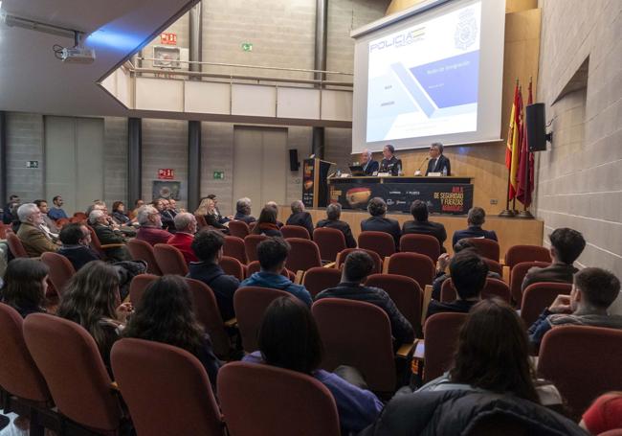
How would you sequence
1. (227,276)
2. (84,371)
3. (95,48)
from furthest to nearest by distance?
(95,48), (227,276), (84,371)

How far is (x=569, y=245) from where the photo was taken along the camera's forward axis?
2910mm

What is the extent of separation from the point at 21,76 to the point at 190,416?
27.8ft

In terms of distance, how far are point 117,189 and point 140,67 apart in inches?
130

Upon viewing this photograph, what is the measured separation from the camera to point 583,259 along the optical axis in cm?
427

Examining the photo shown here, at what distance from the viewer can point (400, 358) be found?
256cm

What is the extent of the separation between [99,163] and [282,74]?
18.4 feet

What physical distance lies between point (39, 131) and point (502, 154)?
36.8ft

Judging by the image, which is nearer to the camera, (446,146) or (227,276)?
(227,276)

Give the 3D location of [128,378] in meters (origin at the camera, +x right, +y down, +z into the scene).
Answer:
(-0.66, 0.58, 1.68)

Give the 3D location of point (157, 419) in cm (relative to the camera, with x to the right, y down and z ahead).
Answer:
(-56, 73, 169)

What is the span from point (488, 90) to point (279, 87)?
5.19 m

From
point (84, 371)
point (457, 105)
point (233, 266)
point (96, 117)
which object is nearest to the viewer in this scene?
point (84, 371)

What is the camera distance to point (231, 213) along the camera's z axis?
1300 centimetres

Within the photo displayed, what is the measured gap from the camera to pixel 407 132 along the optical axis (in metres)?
9.26

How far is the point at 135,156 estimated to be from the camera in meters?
12.3

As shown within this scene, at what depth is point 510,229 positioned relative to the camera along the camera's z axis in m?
6.16

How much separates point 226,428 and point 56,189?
41.5 ft

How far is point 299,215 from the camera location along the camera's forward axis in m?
5.96

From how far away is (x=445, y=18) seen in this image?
28.0ft

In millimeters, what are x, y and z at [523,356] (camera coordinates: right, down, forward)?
(578, 377, 1256)

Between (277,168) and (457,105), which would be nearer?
(457,105)

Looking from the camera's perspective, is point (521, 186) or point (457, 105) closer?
point (521, 186)
